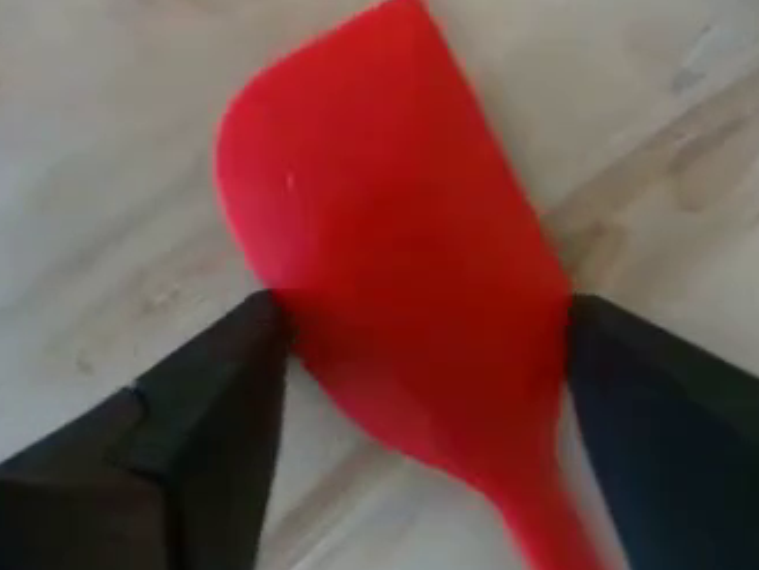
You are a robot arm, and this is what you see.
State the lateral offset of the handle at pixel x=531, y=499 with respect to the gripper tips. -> 1.3 cm right, more or less.
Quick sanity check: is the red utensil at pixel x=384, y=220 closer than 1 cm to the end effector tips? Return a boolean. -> false
